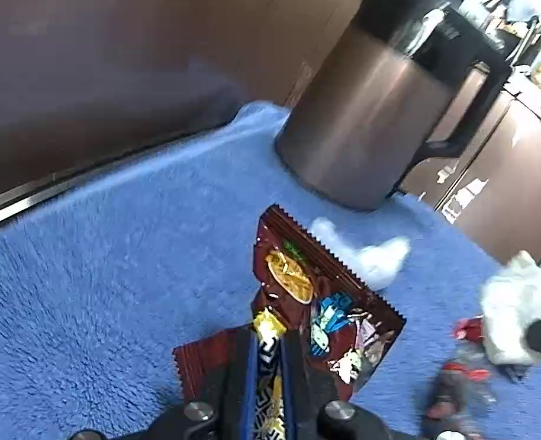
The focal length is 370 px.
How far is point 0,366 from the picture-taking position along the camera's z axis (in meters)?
0.12

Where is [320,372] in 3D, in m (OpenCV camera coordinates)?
(0.014, 0.044, 0.097)

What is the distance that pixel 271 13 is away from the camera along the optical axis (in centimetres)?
41.1

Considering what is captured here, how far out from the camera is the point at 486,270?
0.43 meters

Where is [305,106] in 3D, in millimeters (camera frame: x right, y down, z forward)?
(38, -122, 375)

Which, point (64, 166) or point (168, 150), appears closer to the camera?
point (64, 166)

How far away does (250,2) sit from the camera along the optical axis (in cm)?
35.7

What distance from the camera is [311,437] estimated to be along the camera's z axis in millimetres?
69

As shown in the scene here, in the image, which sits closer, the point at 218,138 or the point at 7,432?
the point at 7,432

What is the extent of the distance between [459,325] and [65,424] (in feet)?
1.05

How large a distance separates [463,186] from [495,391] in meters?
1.01

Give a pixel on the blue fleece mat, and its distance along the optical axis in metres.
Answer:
(36, 319), 0.147 metres

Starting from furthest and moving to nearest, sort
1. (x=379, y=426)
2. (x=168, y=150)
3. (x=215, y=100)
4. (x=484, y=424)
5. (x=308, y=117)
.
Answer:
(x=215, y=100), (x=308, y=117), (x=168, y=150), (x=484, y=424), (x=379, y=426)

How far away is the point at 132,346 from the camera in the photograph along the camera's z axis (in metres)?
0.16

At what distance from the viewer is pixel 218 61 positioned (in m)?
0.39

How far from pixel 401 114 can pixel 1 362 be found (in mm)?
367

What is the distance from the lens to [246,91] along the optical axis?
0.50 m

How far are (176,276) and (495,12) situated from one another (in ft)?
5.25

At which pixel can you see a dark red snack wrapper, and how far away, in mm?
(322, 295), 128 mm

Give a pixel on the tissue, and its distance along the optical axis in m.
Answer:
(511,312), 0.171 m
